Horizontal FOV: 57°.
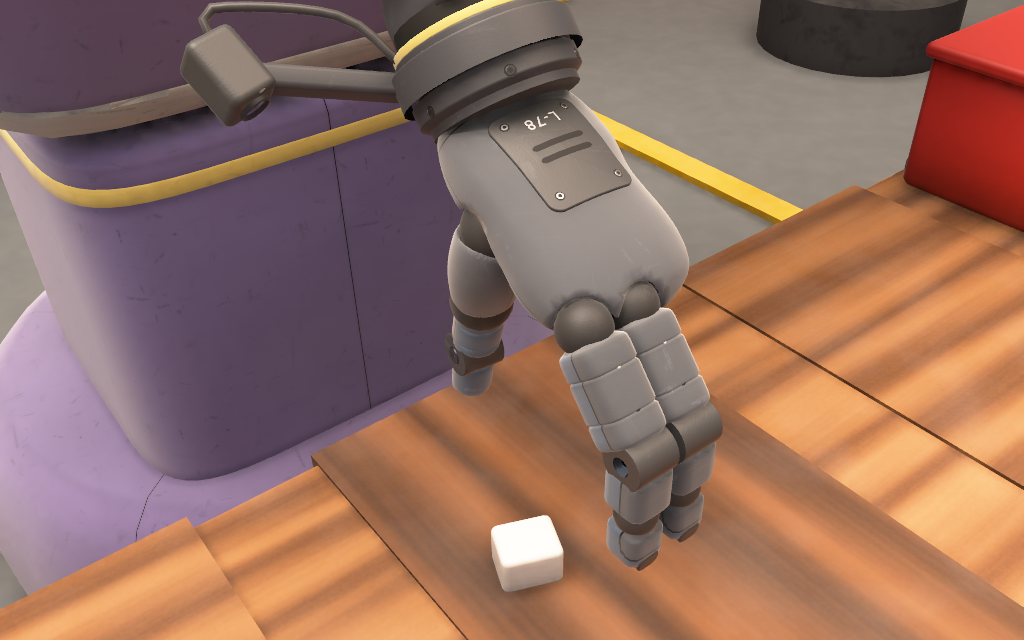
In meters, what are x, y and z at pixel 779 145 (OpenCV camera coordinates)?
(0.457, -0.298, 1.597)

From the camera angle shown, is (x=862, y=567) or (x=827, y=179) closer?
(x=862, y=567)

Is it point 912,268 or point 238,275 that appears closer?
point 912,268

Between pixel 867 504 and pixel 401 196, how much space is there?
0.41 meters

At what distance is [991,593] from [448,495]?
22.8 centimetres

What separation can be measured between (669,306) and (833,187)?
1.04 metres

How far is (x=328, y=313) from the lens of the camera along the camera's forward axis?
70.1cm

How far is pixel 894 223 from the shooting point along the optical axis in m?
0.61

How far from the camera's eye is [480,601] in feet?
1.23

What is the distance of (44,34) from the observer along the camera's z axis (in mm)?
459

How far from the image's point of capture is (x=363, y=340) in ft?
2.41

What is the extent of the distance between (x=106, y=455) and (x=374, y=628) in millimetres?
455

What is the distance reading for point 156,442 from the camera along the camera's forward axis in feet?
2.29

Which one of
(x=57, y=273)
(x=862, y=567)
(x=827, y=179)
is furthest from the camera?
(x=827, y=179)

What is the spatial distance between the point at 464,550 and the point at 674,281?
16.7 centimetres

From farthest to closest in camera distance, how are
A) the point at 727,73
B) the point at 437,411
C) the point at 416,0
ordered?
1. the point at 727,73
2. the point at 437,411
3. the point at 416,0

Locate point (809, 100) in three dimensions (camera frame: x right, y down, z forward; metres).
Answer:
(0.555, -0.410, 1.746)

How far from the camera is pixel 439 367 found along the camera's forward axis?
0.81m

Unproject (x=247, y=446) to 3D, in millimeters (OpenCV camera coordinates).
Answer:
(-202, 97, 715)

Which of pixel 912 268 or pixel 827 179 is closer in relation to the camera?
pixel 912 268

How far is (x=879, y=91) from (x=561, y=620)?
165.4 centimetres

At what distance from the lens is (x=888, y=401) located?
1.535 feet

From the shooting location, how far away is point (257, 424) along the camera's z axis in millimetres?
710
